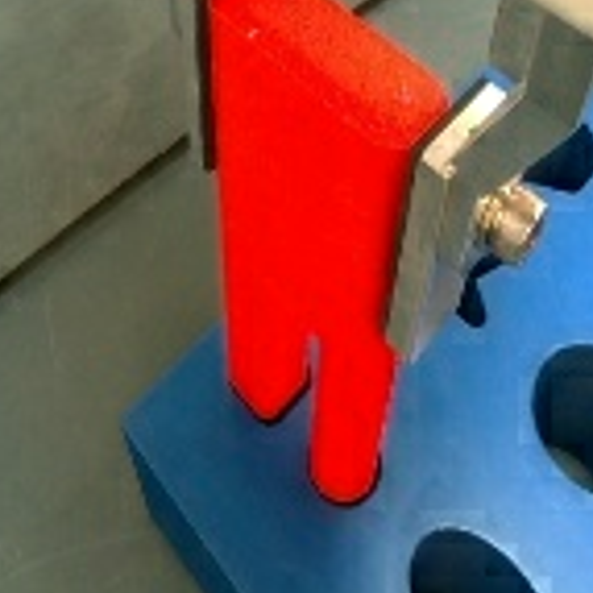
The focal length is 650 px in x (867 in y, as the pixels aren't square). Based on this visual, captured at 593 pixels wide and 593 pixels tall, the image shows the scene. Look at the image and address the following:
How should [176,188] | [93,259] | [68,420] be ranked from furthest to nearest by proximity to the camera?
[176,188] → [93,259] → [68,420]

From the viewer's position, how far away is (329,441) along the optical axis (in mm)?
173

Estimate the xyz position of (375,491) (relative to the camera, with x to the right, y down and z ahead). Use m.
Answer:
(0.024, 0.044, 0.193)

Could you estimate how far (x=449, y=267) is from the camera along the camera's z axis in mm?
120

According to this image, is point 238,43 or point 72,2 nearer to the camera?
point 238,43

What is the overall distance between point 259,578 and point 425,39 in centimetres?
28.3

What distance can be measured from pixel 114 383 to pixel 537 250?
17.3 centimetres

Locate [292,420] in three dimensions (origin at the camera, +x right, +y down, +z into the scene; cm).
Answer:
(-0.1, 3.0, 20.6)

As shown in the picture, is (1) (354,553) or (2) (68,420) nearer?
(1) (354,553)

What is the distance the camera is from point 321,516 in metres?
0.190

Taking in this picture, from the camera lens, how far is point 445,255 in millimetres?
117

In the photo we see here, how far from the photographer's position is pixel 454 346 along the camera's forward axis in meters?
0.221

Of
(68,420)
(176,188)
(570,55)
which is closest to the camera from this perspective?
(570,55)

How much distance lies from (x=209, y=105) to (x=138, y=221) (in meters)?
0.182

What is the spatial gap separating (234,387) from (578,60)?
13.7 cm

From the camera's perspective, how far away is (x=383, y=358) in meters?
0.147

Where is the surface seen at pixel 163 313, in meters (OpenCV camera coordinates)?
(-0.060, 0.006, 0.290)

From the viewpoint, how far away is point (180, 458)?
200 millimetres

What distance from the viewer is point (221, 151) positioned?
14.8 centimetres

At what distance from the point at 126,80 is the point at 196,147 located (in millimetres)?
188

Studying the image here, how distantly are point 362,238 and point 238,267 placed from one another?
0.157 feet

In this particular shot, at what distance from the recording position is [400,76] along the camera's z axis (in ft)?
0.396

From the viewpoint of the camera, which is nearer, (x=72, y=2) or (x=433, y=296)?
(x=433, y=296)
